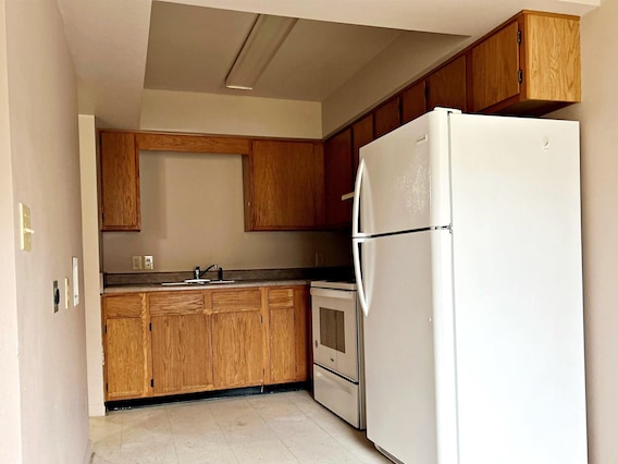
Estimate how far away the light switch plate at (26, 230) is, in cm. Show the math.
Edge pixels: (26, 205), (27, 251)
Real span ≈ 11.4 cm
Span in pixels = √((27 - 26)² + (251 - 205)²) = 46 px
Focal length ≈ 480 px
Distance = focal length × real span / span in pixels = 480 × 11.4 / 46 = 119.0 cm
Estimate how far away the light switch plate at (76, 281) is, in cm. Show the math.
Edge pixels: (75, 256), (76, 306)
Real span ≈ 23.5 cm
Span in pixels = √((76 - 75)² + (306 - 256)²) = 50 px
Distance = focal length × real span / span in pixels = 480 × 23.5 / 50 = 225.6 cm
